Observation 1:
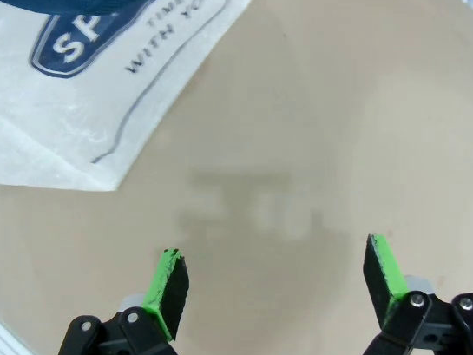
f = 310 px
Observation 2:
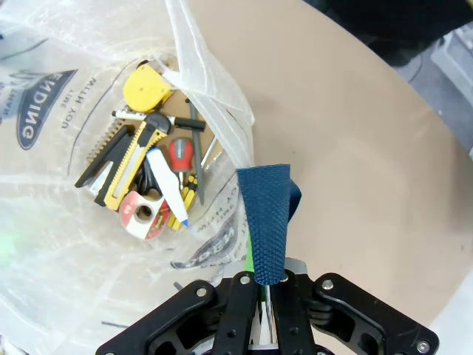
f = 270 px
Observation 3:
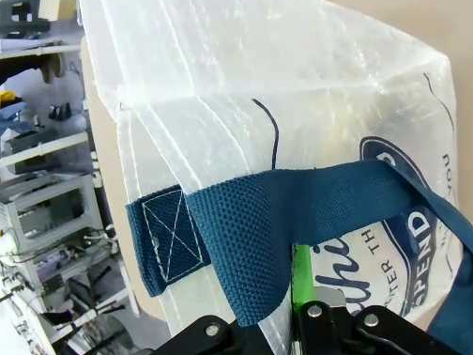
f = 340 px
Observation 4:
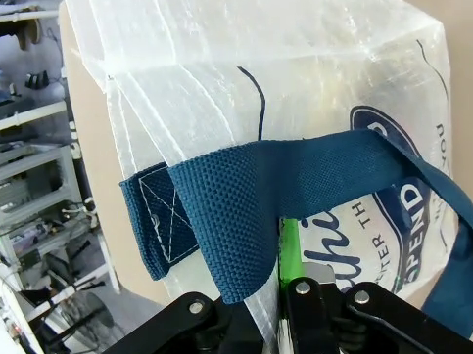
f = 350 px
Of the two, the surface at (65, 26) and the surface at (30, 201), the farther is the surface at (30, 201).
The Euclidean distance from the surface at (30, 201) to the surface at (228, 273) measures 2513 mm.
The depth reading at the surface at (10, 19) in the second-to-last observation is 2165 mm.
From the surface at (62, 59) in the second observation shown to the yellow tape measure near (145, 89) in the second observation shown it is 180 mm.
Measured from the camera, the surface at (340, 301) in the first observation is 244 mm away.
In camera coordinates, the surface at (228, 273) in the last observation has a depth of 96 mm.
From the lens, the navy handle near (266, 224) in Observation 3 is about 107 mm away.
